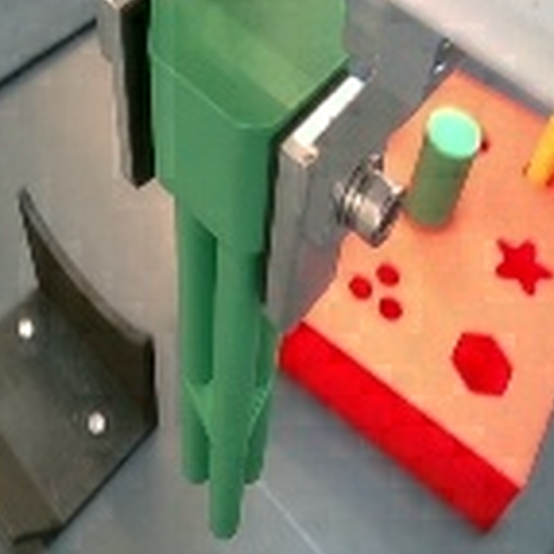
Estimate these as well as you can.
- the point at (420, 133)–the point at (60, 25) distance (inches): 12.9
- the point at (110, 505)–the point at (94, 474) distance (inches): 0.7
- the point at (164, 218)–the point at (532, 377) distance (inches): 10.4
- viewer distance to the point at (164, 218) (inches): 18.3
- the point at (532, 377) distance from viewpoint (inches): 14.5
